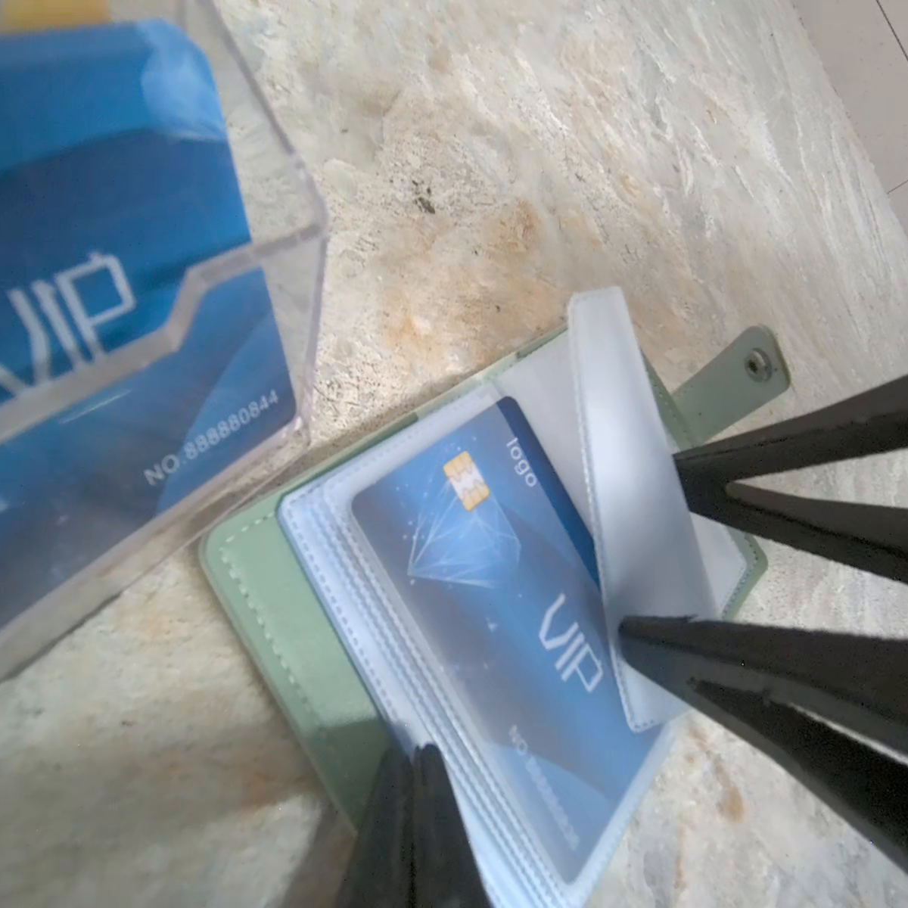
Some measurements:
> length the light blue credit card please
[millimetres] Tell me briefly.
Physically, the light blue credit card is about 86 mm in length.
